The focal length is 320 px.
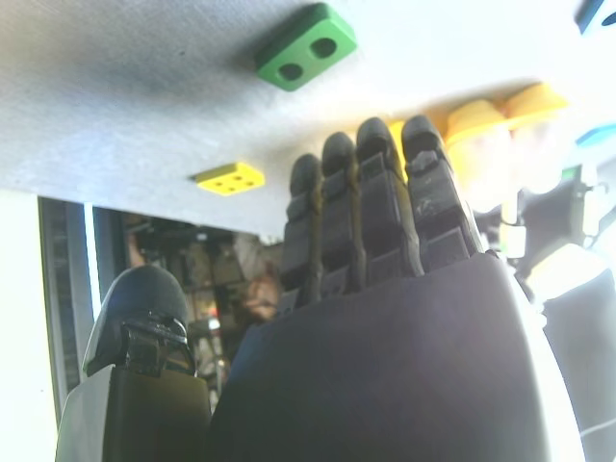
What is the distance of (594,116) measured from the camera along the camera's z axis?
293 millimetres

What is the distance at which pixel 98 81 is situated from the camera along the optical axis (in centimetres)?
13.4

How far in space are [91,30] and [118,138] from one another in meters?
0.08

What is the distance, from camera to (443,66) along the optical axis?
17.5 cm

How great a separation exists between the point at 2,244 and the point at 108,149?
0.889 feet

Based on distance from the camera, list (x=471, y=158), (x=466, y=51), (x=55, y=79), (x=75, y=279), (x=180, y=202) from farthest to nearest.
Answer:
(x=75, y=279), (x=180, y=202), (x=471, y=158), (x=466, y=51), (x=55, y=79)

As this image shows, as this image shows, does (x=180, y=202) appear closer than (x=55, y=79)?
No

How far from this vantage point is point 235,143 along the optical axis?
210 mm

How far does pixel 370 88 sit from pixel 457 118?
7.9 cm

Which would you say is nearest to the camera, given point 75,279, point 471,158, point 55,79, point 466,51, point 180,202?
point 55,79

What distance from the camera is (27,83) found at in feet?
0.41

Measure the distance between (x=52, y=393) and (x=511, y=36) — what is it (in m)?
0.52

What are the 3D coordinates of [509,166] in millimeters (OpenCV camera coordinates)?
(128, -56, 224)

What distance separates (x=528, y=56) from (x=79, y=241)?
499 millimetres

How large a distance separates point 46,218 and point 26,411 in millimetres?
214

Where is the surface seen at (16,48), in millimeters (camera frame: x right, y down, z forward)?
(-113, -71, 109)

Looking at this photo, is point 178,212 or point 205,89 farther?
point 178,212

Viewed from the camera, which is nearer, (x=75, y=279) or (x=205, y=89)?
(x=205, y=89)

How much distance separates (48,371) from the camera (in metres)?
0.34

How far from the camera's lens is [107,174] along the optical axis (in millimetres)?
215

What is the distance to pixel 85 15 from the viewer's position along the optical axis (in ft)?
0.34

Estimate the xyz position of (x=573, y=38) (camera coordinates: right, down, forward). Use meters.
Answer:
(0.137, -0.116, 0.173)

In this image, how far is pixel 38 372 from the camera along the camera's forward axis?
1.097ft
